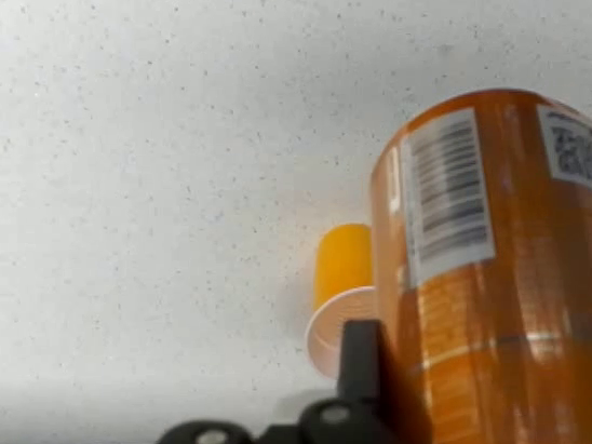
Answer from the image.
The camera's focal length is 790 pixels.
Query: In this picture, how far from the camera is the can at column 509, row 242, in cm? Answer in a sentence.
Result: The can at column 509, row 242 appears at a camera distance of 13.9 centimetres.
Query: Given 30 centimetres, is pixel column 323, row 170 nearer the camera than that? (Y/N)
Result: N
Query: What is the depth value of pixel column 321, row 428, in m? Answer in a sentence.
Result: Relative to the camera, pixel column 321, row 428 sits at a depth of 0.117 metres.
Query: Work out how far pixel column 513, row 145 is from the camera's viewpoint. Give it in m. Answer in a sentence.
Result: The distance between the lens and pixel column 513, row 145 is 0.154 metres.
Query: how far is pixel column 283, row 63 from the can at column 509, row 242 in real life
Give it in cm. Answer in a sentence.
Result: The direct distance between the can at column 509, row 242 and pixel column 283, row 63 works out to 45.4 centimetres.
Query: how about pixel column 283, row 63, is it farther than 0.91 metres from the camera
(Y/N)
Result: N
